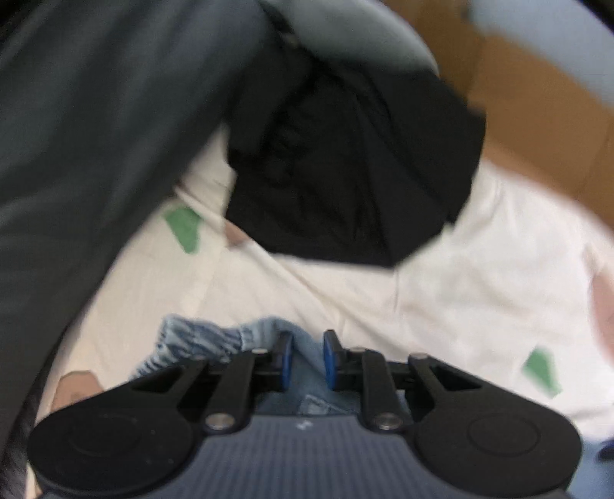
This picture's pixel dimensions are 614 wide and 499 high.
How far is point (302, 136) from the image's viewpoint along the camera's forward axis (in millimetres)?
217

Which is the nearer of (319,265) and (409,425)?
(409,425)

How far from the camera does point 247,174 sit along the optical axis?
0.745 feet

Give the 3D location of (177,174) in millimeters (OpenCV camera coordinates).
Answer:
(-116, -84, 229)

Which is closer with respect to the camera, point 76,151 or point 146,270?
point 76,151

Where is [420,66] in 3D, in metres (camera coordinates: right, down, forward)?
(0.114, -0.198, 0.213)

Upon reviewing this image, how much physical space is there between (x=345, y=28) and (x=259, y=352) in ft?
0.899

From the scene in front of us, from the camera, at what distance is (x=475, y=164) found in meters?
0.225

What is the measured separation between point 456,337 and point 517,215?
18.2 cm

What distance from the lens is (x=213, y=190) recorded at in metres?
0.241

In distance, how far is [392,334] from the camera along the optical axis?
18.7 centimetres

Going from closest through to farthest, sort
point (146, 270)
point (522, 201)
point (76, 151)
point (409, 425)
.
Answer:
point (409, 425) → point (76, 151) → point (146, 270) → point (522, 201)

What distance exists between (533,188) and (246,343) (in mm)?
406

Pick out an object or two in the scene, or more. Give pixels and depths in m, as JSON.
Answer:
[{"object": "jeans", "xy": [302, 357], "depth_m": 0.146}, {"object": "black garment", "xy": [345, 164], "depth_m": 0.217}]

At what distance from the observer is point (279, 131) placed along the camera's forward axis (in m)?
0.217

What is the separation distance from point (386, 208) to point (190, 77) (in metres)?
0.191

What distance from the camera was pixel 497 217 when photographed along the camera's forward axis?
0.804 feet

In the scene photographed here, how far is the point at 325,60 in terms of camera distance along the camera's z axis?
0.225m
